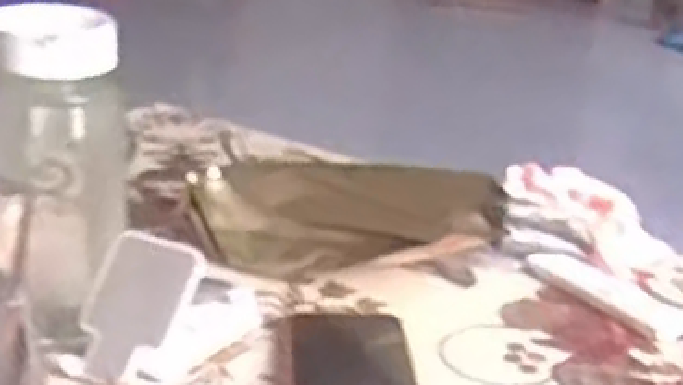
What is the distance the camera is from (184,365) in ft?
2.50

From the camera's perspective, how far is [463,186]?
0.89 metres

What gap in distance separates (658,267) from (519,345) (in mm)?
202

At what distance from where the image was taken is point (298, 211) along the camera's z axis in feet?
2.89

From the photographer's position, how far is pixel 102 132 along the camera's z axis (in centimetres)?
76.2

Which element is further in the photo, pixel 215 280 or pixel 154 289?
pixel 215 280

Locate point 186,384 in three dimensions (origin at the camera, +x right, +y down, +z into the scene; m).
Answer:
(-0.095, 0.118, 0.747)

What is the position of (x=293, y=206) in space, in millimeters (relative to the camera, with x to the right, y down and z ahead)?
(-35, 10, 884)

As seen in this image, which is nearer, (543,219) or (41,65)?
(41,65)

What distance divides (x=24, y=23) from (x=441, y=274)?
0.36m

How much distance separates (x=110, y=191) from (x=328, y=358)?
0.18 metres

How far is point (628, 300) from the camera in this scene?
2.919 feet

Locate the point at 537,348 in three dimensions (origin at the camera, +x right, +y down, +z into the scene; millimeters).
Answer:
(137, 109, 829)

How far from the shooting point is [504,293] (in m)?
0.91

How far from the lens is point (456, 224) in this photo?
0.87 metres

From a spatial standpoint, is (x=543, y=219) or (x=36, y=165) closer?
(x=36, y=165)

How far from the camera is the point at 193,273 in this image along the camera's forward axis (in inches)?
29.96

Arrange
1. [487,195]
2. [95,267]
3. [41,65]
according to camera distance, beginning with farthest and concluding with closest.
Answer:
[487,195], [95,267], [41,65]

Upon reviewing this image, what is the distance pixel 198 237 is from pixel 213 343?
5.84 inches

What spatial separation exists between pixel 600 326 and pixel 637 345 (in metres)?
0.03

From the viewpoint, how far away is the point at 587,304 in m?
0.89

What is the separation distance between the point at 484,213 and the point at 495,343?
0.10 m

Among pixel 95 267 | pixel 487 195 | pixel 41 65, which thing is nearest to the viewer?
pixel 41 65
